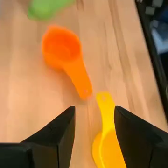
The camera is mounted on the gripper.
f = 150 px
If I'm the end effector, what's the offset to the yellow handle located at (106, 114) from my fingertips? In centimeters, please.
right 3.3 cm, down 7.5 cm and forward 12.3 cm
